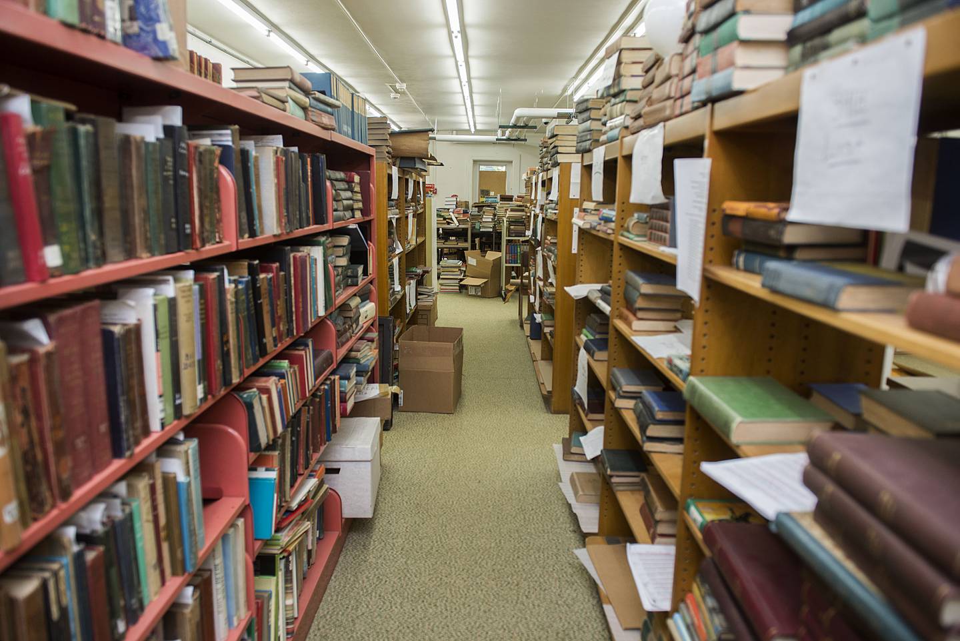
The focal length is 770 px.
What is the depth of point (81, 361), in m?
1.082
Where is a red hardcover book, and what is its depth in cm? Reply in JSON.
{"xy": [72, 388], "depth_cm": 105.9}
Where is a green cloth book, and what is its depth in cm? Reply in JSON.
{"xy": [755, 409], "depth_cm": 130.4}
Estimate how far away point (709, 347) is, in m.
1.470
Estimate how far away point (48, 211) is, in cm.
100.3
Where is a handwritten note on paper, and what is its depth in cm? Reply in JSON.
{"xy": [860, 137], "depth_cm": 92.0}
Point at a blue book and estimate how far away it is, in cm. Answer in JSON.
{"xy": [841, 285], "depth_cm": 94.9}
